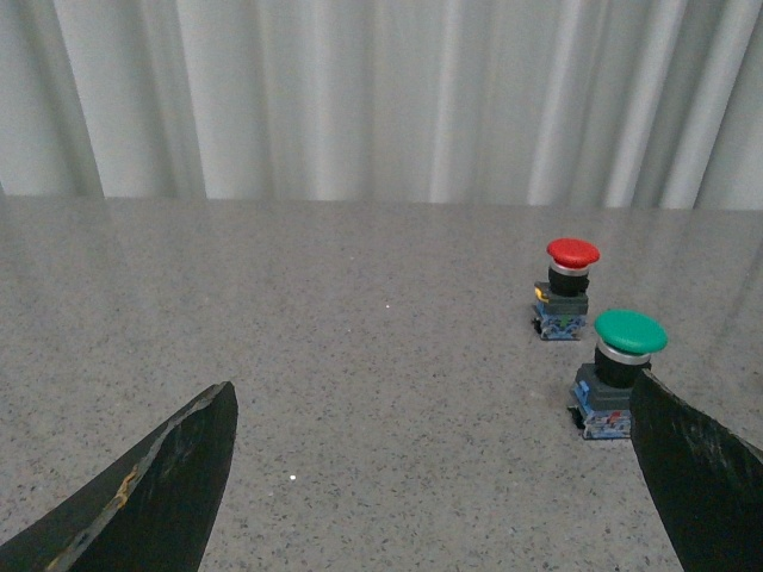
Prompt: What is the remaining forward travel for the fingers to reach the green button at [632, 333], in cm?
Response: 14.3 centimeters

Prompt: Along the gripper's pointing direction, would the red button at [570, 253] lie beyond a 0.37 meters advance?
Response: no

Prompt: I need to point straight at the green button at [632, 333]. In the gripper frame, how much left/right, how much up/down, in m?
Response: 0.133 meters to the right and 0.084 meters down

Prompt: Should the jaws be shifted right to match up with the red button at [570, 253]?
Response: yes

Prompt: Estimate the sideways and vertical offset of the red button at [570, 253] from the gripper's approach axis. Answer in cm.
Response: 13.3 centimeters to the right and 8.2 centimeters down

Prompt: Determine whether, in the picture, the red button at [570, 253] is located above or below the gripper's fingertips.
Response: above

